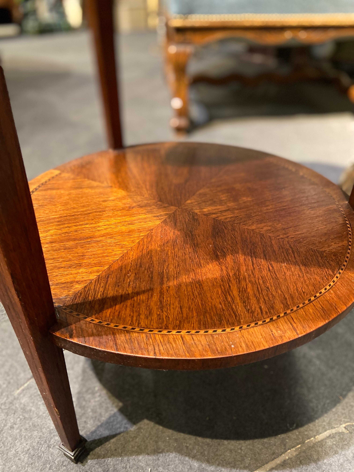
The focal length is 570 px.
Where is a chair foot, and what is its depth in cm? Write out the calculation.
Pixel: (75, 452)
Edge pixels: (64, 455), (86, 441)
Size in pixels = √((86 - 64)² + (455 - 441)²) = 26 px
Physical size ≈ 3.3 cm
Depth = focal length · physical size / size in pixels = 570 · 3.3 / 26 = 72.3 cm
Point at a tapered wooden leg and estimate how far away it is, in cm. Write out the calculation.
Pixel: (52, 386)
Edge pixels: (10, 311), (78, 457)
Size in pixels = √((78 - 10)² + (457 - 311)²) = 161 px
Physical size ≈ 18.5 cm
Depth = focal length · physical size / size in pixels = 570 · 18.5 / 161 = 65.5 cm
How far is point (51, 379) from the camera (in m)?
0.65
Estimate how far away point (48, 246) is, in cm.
72.0
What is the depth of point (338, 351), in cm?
90.2
